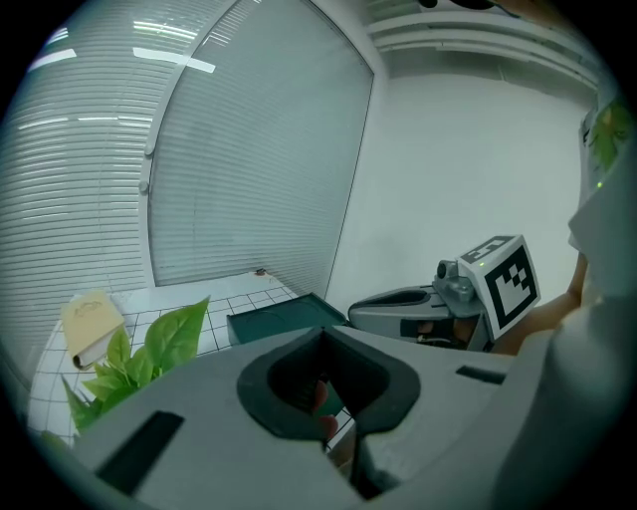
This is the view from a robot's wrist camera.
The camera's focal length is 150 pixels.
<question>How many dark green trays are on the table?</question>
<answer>There is one dark green tray on the table.</answer>
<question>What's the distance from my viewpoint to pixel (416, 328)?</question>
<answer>Approximately 11.1 cm.</answer>
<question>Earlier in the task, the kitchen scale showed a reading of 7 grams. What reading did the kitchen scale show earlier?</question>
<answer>The kitchen scale showed 7 grams.</answer>
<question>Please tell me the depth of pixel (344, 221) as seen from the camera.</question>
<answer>Around 104.6 cm.</answer>
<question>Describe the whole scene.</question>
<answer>A light grey gripper with dark jaws fills the foreground, above a table covered in white squares with dark grid lines. On the table are a yellowish book-like object, some green leaves and a dark green tray, and a second gripper carrying a black-and-white marker cube is on the right. Behind them are windows with closed blinds and a plain white wall.</answer>
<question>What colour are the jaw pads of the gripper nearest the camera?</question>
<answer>The jaw pads of the nearest gripper are black.</answer>
